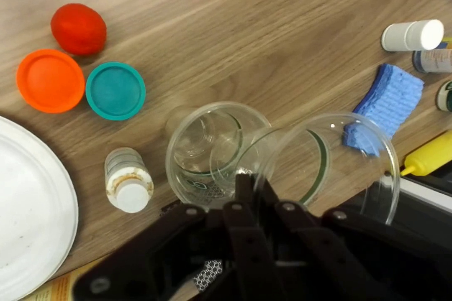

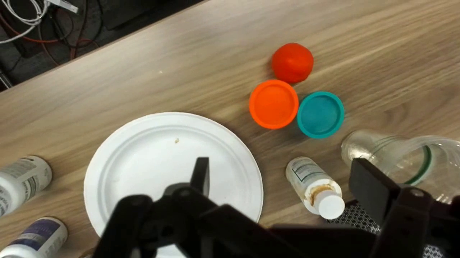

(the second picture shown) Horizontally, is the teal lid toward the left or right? right
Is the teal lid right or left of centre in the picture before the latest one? left
